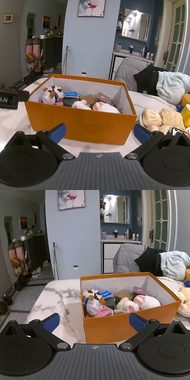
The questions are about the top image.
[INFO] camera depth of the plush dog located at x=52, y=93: 31.7 cm
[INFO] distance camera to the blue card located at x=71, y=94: 43.0 cm
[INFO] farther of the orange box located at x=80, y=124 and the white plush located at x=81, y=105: the white plush
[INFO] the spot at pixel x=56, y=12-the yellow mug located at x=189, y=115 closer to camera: the yellow mug located at x=189, y=115
